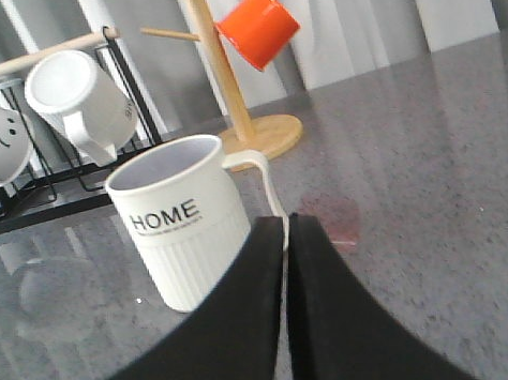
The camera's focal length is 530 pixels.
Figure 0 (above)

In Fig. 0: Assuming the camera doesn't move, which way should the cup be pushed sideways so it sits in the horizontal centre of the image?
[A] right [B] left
A

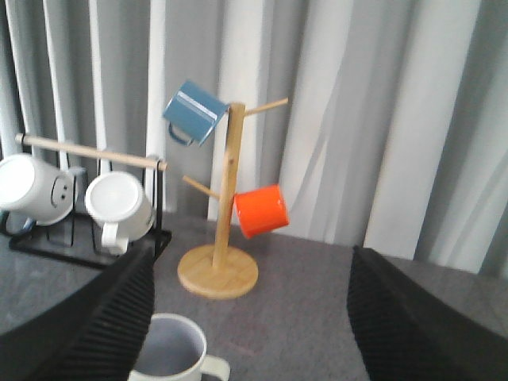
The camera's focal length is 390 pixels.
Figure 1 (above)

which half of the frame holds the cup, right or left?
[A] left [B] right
A

